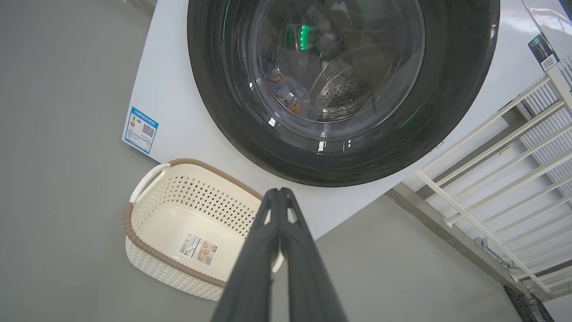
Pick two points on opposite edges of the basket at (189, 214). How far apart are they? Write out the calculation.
Physical size: about 23.2 cm
Edges: (160, 281), (210, 166)
Size in the image = sqrt((210 - 160)^2 + (281 - 166)^2) = 125 px
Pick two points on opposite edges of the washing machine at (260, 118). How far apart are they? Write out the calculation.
Physical size: about 73.9 cm
Edges: (126, 118), (485, 118)
Size in the image = 485 - 126 = 359 px
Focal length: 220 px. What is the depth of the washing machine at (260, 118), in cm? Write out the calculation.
Distance = focal length * physical size / size in the image = 220 * 73.9 / 359 = 45.3 cm
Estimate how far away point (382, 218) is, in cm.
117.2
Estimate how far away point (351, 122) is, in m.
0.445
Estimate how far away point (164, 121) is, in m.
0.482
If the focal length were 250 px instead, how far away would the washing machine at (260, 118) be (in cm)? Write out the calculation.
Distance = focal length * physical size / size in the image = 250 * 73.9 / 359 = 51.5 cm
